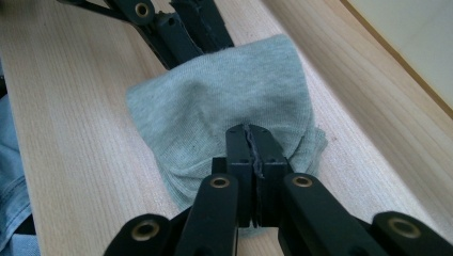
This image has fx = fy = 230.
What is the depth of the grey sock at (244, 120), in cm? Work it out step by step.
Actual size ≈ 6.5 cm
Opposite edges: (153, 151), (310, 98)
Apparent size = √((310 − 153)² + (151 − 98)²) = 166 px
Depth = focal length × actual size ÷ apparent size = 230 × 6.5 ÷ 166 = 9.0 cm
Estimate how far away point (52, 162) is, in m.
0.13
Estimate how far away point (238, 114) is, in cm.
8.8
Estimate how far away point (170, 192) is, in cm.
11.4
